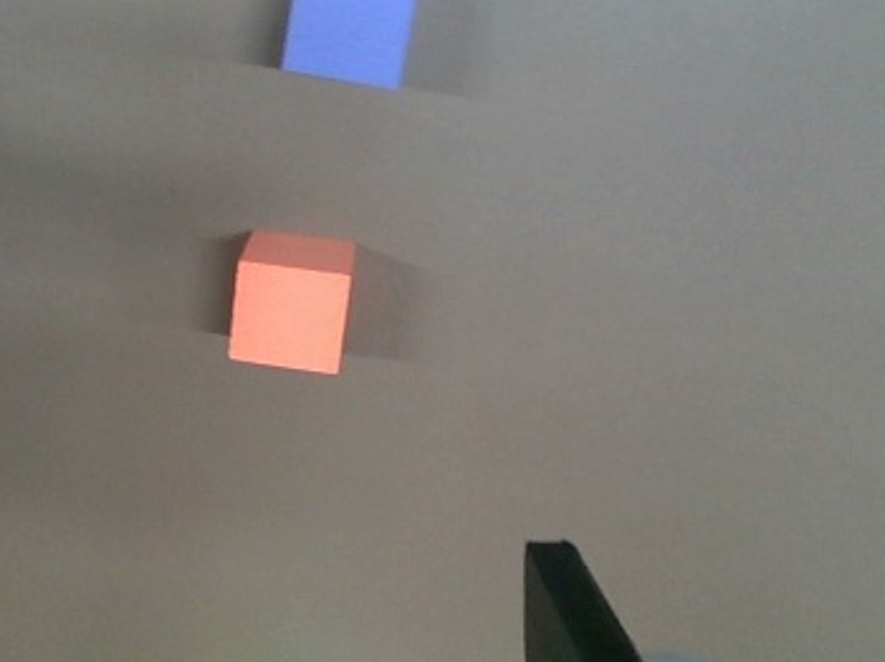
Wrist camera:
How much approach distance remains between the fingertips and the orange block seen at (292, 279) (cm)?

About 37.4 centimeters.

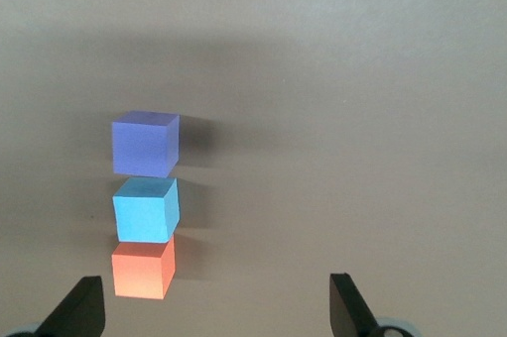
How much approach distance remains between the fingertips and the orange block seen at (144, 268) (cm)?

About 29.5 centimeters.

